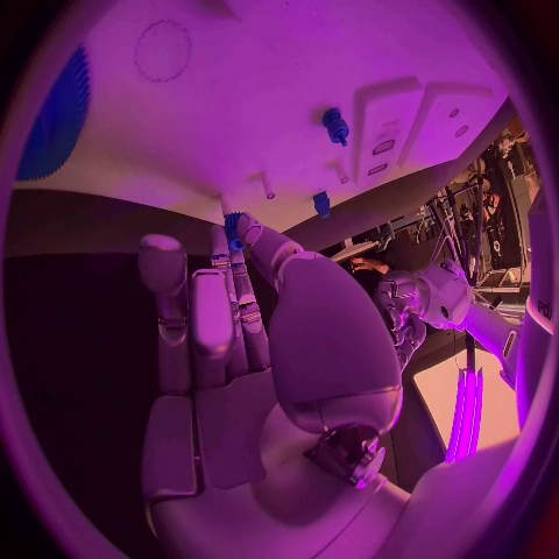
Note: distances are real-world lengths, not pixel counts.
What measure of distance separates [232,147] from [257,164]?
0.090 feet

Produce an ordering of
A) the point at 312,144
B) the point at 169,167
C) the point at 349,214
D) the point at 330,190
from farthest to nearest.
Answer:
the point at 349,214 > the point at 330,190 > the point at 312,144 > the point at 169,167

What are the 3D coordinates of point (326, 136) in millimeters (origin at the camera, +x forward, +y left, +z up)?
(98, -39, 87)

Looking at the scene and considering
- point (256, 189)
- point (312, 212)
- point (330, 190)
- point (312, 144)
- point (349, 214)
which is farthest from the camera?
point (349, 214)

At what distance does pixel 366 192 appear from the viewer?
210 mm

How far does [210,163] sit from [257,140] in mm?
35

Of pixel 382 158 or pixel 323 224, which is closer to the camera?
pixel 382 158

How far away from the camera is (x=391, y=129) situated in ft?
0.28

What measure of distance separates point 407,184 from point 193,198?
1.099 ft

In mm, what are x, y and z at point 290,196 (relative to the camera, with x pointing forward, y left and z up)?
(171, -18, 76)

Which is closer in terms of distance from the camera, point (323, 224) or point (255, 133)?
point (255, 133)

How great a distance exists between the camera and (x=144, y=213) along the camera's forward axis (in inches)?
4.17

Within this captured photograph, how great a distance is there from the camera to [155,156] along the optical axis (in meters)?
0.07

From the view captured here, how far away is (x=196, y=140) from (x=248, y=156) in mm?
39

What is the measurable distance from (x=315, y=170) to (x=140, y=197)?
0.15 m

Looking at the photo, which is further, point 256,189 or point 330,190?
point 330,190

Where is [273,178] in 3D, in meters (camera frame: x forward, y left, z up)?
(0.132, 0.002, 0.073)

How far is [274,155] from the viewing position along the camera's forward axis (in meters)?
0.11

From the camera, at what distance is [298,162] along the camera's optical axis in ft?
0.39

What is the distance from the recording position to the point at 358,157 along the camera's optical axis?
12.1 cm

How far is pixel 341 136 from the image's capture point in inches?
3.17

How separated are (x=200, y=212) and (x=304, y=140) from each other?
0.359 ft

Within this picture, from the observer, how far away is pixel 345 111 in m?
0.08
